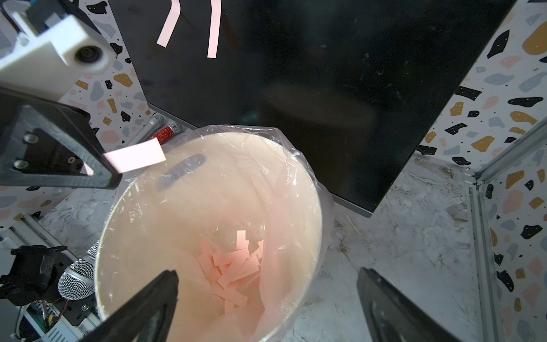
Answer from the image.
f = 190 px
<question>Figure out the distance from the fingertips to the narrow pink sticky note at pixel <173, 14>. I need it in centimetres.</question>
<answer>38.7 centimeters</answer>
